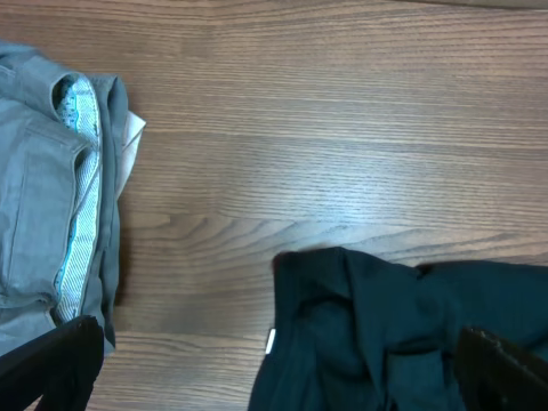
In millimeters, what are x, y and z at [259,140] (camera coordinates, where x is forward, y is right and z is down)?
(398, -15, -69)

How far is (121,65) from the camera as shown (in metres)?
0.399

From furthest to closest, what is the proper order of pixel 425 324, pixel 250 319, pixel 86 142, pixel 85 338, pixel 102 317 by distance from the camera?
1. pixel 250 319
2. pixel 425 324
3. pixel 102 317
4. pixel 86 142
5. pixel 85 338

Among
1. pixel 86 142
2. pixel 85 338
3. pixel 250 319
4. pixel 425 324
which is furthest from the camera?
pixel 250 319

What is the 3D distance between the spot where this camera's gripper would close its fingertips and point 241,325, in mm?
305

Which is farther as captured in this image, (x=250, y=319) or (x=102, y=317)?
(x=250, y=319)

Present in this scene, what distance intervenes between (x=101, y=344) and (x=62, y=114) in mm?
271

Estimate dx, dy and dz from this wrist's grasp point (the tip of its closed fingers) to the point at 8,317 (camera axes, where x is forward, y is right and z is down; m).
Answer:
(0.188, -0.203, 0.052)

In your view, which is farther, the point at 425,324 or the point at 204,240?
the point at 204,240

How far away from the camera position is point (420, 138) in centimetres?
40.2

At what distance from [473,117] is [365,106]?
12.1cm

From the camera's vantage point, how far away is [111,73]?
39.8 cm

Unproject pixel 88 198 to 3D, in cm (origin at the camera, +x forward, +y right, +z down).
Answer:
(31.5, -15.7, -0.6)

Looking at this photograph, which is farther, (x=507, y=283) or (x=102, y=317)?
(x=507, y=283)

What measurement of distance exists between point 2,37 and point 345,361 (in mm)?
491

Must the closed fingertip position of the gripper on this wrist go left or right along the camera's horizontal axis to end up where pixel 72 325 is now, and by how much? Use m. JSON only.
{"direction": "left", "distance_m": 0.047}

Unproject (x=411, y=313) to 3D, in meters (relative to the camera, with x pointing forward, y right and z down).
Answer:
(0.343, 0.129, 0.101)

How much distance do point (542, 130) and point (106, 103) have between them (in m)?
0.450

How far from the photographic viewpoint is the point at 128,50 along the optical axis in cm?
40.1

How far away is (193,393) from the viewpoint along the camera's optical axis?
1.244 feet

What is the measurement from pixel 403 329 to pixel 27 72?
0.383 metres

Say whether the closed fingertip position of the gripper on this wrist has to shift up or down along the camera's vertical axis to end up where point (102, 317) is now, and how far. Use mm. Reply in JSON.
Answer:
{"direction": "down", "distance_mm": 60}

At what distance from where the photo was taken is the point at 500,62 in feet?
1.344

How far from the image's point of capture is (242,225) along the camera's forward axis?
391mm

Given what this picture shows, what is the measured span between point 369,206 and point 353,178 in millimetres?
34

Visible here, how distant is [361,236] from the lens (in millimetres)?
394

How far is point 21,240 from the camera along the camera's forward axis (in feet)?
0.978
